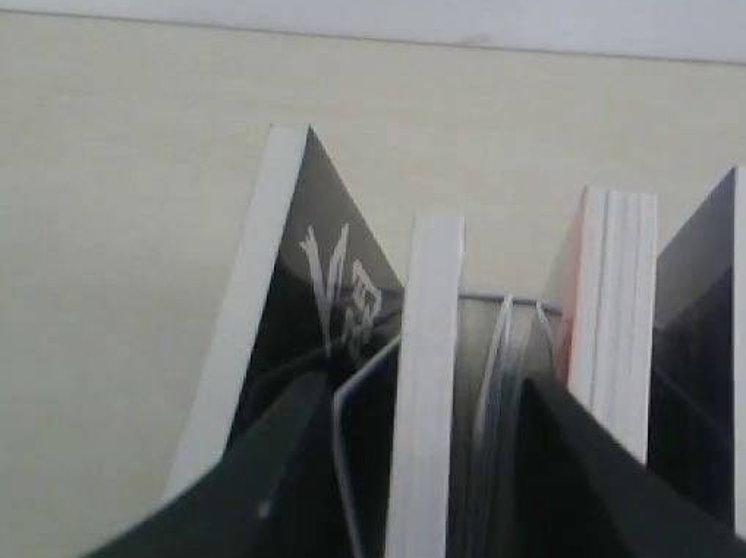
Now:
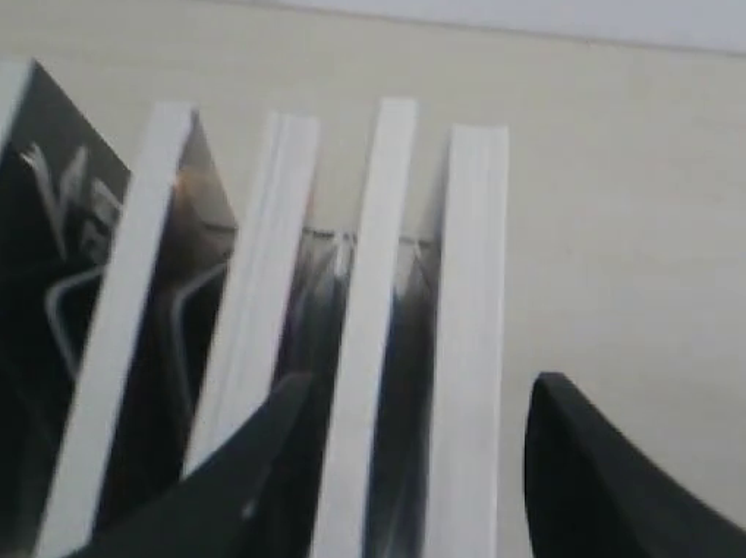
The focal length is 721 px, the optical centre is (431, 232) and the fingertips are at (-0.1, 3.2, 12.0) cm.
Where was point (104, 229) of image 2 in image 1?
[359, 316]
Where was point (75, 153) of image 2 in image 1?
[340, 231]
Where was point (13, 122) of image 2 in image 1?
[293, 203]
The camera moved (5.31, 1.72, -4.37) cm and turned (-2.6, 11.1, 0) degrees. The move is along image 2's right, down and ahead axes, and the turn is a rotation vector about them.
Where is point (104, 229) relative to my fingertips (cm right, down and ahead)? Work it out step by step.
In image 1: (359, 316)
Lens distortion: small
Corrected for the turn = (359, 316) rotated by (2.6, -11.1, 0) degrees = (214, 286)
Parallax in x = 214 - 104 = 110 px
Pixels from centre = 214 - 431 = -217 px
Depth = (focal length · move right - pixels from centre · move ahead) / parallax = (721 · 5.31 - (-217) · (-4.37)) / 110 = (3828.51 - 948.29) / 110 = 2880.22 / 110 = 26.2 cm
Right of the camera = (x - centre x) · depth / focal length = (104 - 431) · 26.2 / 721 = -11.9 cm
Down from the camera = (y - centre y) · depth / focal length = (229 - 232) · 26.2 / 721 = -0.1 cm
From the fingertips = (right, down, depth) - fingertips = (-11.9, -0.1, 26.2) - (-0.1, 3.2, 12.0) = (-11.8, -3.3, 14.2) cm
Would the fingertips close on that exact spot? no
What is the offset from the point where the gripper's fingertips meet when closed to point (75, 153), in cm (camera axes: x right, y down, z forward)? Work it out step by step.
In image 1: (340, 231)
Lens distortion: small
Corrected for the turn = (340, 231) rotated by (2.6, -11.1, 0) degrees = (192, 197)
Parallax in x = 192 - 75 = 117 px
Pixels from centre = 192 - 431 = -239 px
Depth = (focal length · move right - pixels from centre · move ahead) / parallax = (721 · 5.31 - (-239) · (-4.37)) / 117 = (3828.51 - 1044.43) / 117 = 2784.08 / 117 = 23.8 cm
Right of the camera ≈ -11.6 cm
Down from the camera ≈ -2.6 cm
From the fingertips = (right, down, depth) - fingertips = (-11.6, -2.6, 23.8) - (-0.1, 3.2, 12.0) = (-11.5, -5.8, 11.8) cm
Would the fingertips close on that exact spot? no
